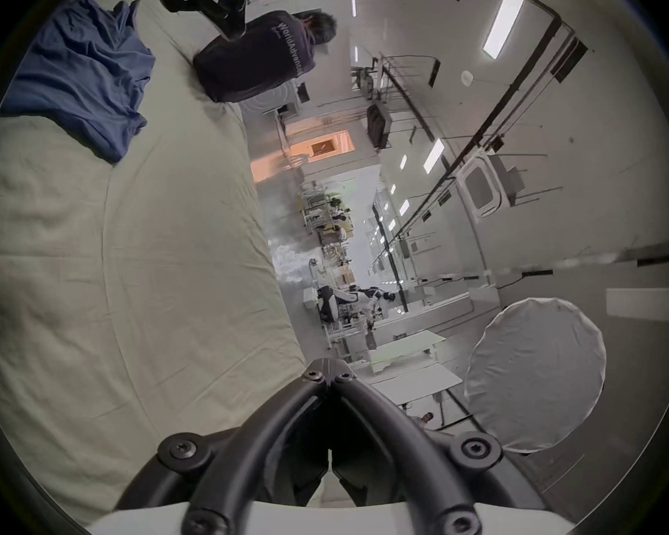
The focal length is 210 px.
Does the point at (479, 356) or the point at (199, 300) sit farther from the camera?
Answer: The point at (479, 356).
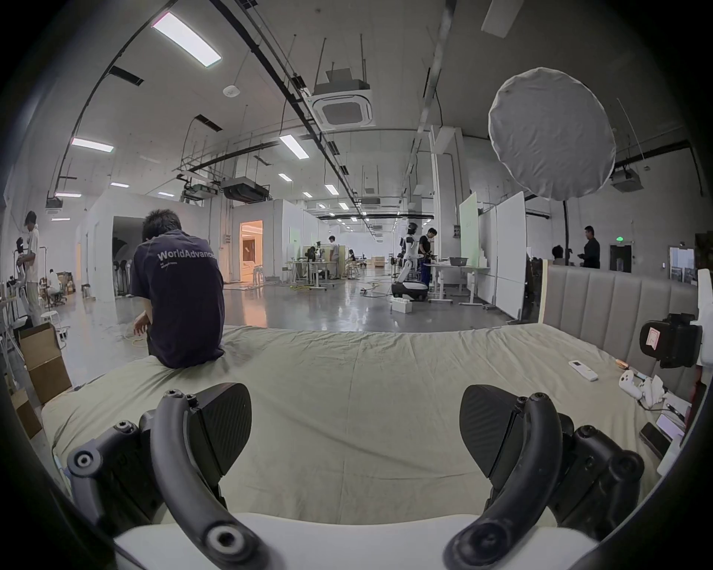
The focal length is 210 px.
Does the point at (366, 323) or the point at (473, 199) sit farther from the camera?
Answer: The point at (473, 199).
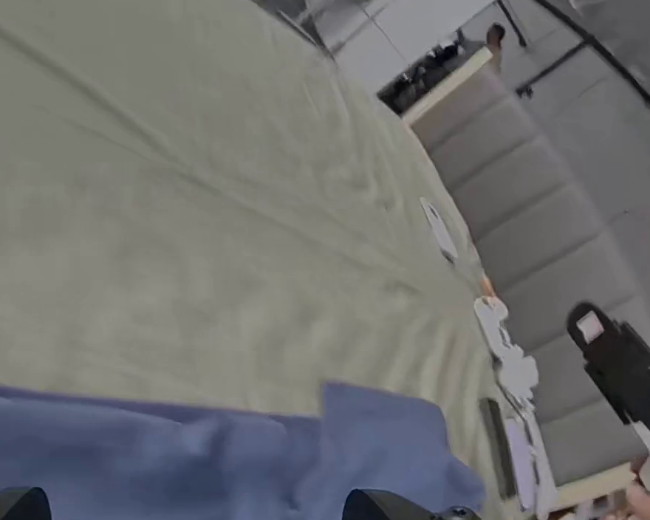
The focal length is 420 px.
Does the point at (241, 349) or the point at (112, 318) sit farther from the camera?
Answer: The point at (241, 349).
